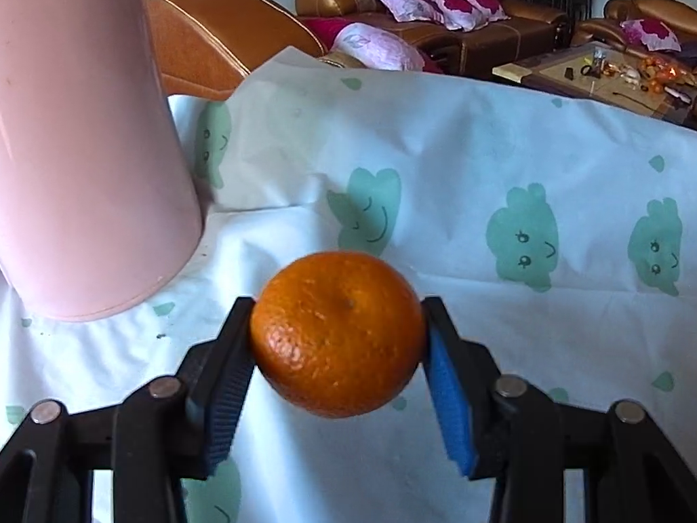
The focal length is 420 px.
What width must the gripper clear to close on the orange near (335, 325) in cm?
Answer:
4 cm
